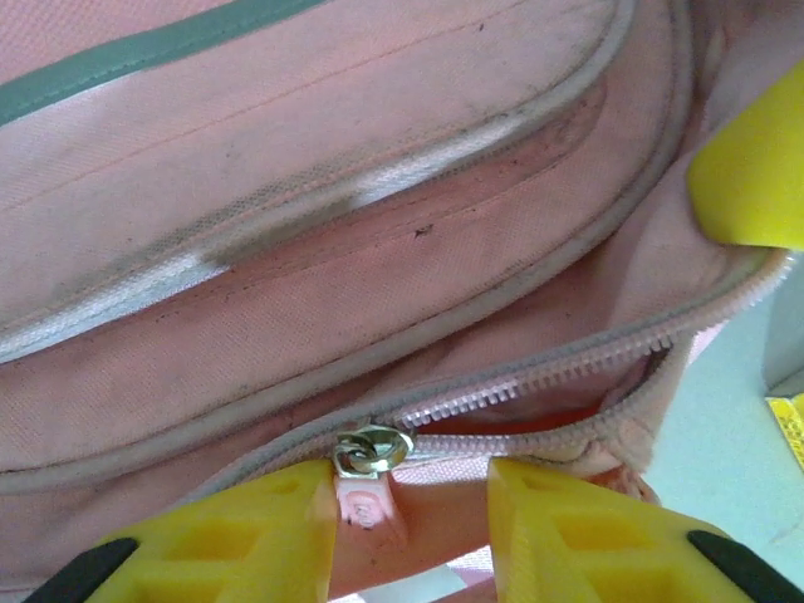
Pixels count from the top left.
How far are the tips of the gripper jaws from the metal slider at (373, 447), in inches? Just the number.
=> 0.5
